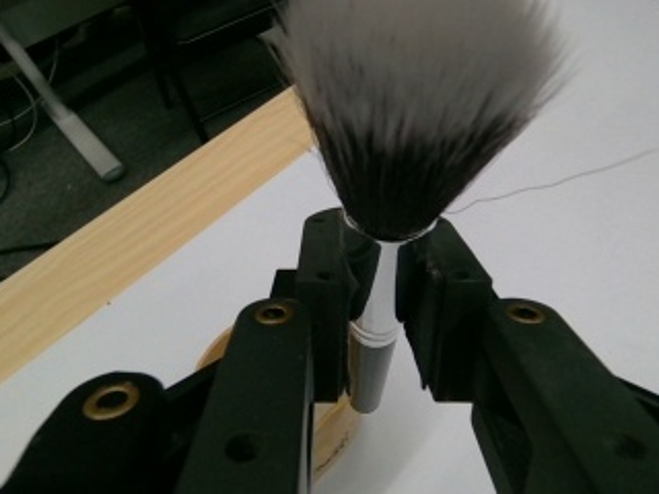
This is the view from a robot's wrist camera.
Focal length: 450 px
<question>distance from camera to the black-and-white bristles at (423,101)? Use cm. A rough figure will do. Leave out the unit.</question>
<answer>6</answer>
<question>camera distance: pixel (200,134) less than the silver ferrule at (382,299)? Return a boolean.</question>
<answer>false</answer>
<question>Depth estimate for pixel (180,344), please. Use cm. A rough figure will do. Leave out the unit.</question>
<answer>30</answer>
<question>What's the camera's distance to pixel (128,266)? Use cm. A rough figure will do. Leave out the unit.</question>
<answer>36</answer>
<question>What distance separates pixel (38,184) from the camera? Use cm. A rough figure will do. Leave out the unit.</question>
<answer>134</answer>
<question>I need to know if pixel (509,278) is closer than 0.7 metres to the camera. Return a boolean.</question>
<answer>true</answer>
